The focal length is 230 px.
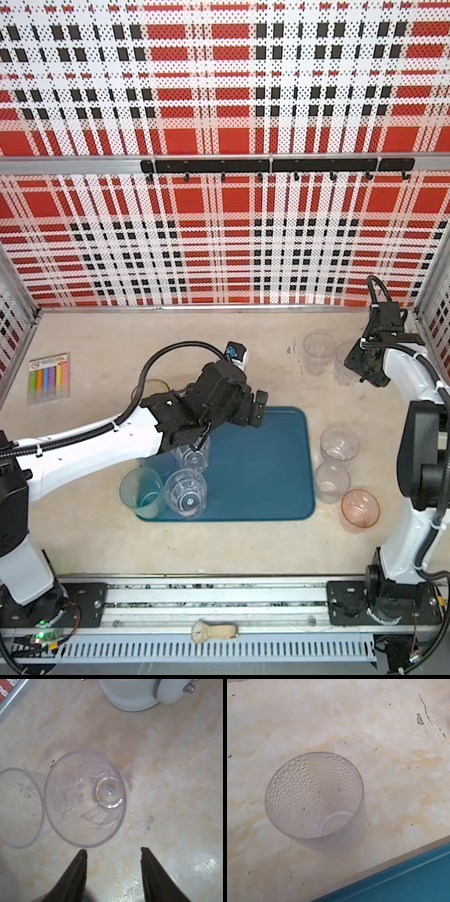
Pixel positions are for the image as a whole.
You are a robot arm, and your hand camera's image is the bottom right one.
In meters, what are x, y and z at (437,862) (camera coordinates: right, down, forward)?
(0.112, 0.080, 0.247)

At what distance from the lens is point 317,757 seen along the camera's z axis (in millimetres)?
230

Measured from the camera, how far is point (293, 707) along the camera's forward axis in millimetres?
400

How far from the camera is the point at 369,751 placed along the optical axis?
1.118 feet

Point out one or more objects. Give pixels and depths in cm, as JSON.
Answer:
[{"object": "tray", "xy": [447, 884], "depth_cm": 23.4}]

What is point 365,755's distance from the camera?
34.0cm

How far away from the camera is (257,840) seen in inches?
12.33

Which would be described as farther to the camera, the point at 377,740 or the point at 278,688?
the point at 278,688

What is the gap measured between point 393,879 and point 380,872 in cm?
1.6

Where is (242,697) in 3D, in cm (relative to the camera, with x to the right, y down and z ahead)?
(-13.0, -12.8, 42.4)

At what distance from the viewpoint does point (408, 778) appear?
1.016 ft

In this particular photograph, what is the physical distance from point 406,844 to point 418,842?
16 millimetres

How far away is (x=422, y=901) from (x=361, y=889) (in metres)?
0.07

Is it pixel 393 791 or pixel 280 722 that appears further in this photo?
pixel 280 722

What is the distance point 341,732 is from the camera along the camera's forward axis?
364 millimetres

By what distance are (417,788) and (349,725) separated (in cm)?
14.0

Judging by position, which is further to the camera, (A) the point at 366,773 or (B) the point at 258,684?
(B) the point at 258,684

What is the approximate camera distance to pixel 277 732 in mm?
383
